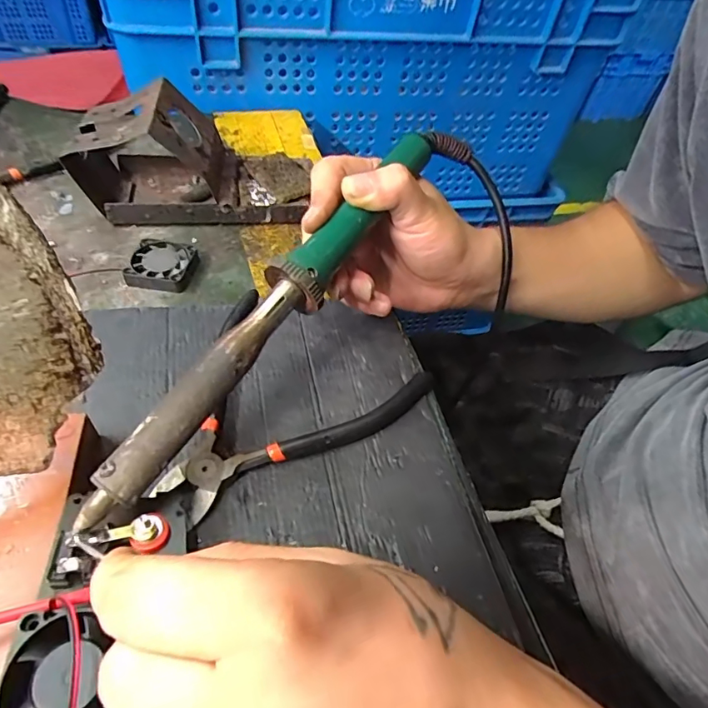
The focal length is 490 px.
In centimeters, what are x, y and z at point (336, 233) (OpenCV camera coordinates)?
(-0.9, -6.3, 25.6)

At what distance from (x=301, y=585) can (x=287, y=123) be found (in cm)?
48.6

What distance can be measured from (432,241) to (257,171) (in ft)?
0.637

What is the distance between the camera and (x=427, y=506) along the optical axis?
250mm

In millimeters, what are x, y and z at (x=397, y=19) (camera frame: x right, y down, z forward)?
(44, -336, 495)

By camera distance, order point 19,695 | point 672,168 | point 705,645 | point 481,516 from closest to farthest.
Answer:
point 19,695, point 481,516, point 705,645, point 672,168

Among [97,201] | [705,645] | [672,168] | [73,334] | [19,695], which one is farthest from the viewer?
[97,201]

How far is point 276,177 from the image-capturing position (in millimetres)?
402

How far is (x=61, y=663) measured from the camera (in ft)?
0.532

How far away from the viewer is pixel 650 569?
1.015ft

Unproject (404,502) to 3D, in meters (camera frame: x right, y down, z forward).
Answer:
(0.026, 0.076, 0.251)

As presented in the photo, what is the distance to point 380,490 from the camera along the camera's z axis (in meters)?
0.255

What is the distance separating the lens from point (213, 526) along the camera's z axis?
0.774ft

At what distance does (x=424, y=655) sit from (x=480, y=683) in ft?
0.062

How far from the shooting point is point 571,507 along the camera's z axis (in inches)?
14.17

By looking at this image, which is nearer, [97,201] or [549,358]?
[97,201]

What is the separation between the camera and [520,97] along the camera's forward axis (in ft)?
1.938

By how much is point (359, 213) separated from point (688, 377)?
0.291m

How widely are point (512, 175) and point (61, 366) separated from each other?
2.068 ft

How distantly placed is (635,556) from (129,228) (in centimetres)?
41.9

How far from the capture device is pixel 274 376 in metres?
0.294

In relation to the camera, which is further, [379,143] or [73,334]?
[379,143]
